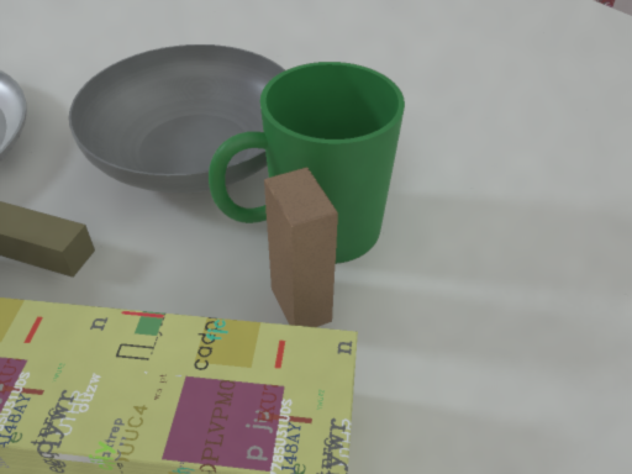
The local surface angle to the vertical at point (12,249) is 0 deg.
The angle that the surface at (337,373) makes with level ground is 0 deg.
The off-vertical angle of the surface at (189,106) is 66 deg.
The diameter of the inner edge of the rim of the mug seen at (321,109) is 0.077 metres.
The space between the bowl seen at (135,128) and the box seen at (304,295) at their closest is 0.073 metres.
